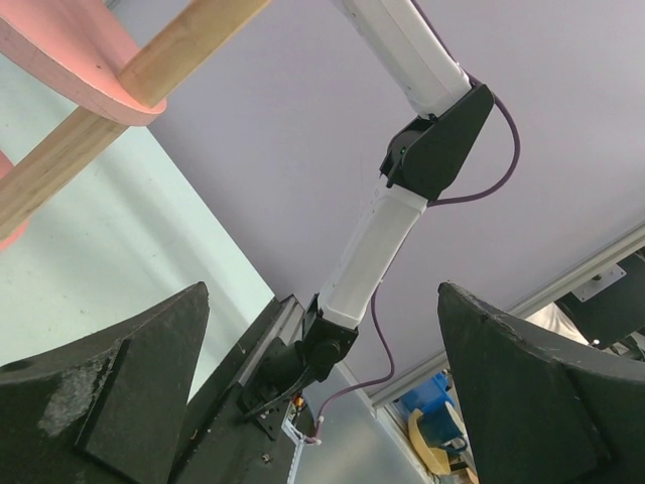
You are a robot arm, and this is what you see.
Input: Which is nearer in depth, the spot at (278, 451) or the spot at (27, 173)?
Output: The spot at (27, 173)
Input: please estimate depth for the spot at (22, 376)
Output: 67mm
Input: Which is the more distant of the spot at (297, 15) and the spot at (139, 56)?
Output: The spot at (297, 15)
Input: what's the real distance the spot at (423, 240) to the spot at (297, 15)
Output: 515mm
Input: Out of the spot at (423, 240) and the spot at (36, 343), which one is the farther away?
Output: The spot at (423, 240)
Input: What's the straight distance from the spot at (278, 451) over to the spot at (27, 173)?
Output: 396mm
